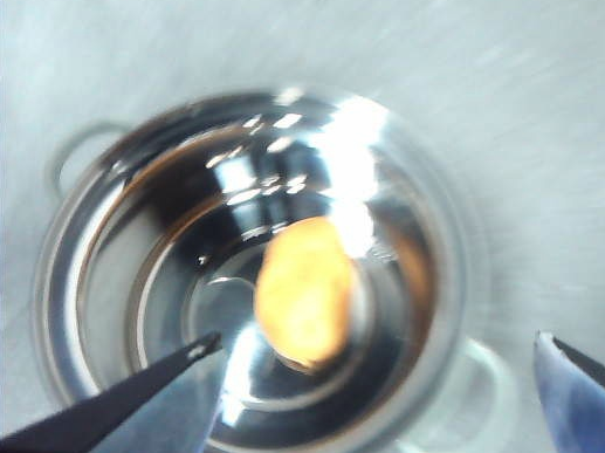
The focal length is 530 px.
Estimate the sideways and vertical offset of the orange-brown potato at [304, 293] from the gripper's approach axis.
It's 0.045 meters left and 0.069 meters down.
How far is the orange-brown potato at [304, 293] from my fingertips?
Distance is 0.185 meters.
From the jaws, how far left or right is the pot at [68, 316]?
0.166 meters left.
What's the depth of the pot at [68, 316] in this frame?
0.282 meters, roughly.
